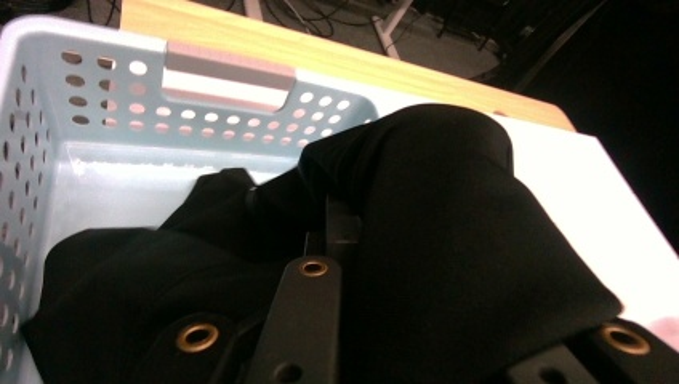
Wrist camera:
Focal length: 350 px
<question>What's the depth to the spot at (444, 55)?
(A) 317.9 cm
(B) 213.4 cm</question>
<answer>(B)</answer>
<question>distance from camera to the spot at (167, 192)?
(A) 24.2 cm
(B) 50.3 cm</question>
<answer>(A)</answer>
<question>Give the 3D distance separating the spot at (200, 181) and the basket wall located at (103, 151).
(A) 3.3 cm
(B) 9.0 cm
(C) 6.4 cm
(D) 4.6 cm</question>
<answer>(C)</answer>
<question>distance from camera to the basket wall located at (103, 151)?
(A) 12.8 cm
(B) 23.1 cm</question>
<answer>(B)</answer>
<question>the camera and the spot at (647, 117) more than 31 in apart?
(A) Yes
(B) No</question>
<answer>(A)</answer>
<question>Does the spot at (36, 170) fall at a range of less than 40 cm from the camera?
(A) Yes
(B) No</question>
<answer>(A)</answer>
